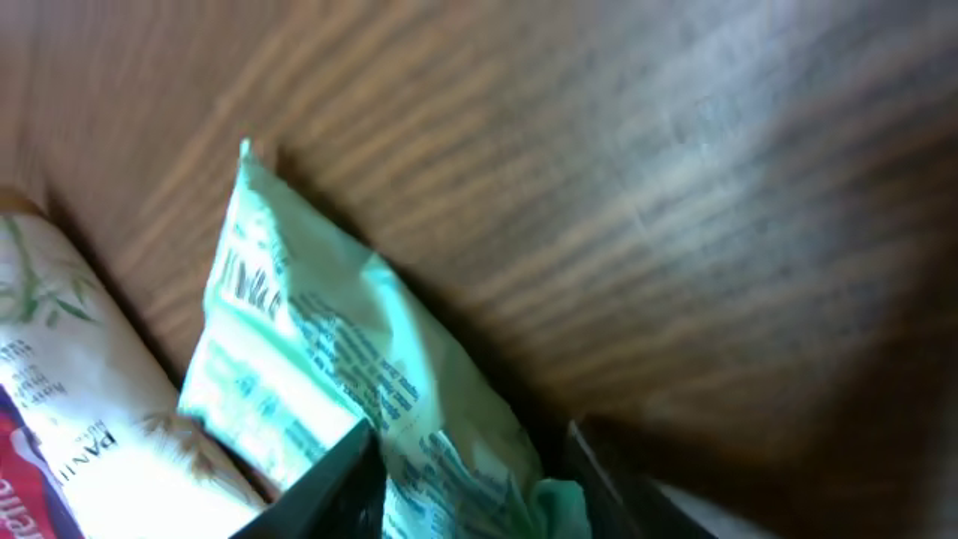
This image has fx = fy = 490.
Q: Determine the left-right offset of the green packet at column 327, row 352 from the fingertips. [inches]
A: left by 1.2 in
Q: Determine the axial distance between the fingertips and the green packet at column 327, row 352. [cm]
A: about 1.1 cm
